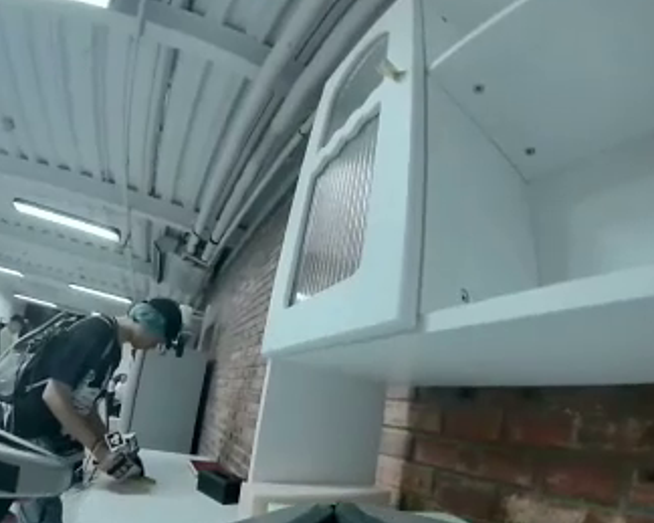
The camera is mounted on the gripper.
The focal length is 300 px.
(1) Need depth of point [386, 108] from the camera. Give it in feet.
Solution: 1.2
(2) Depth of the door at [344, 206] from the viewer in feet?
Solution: 1.2
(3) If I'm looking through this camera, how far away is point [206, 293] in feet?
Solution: 12.2
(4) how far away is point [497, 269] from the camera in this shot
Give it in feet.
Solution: 1.0
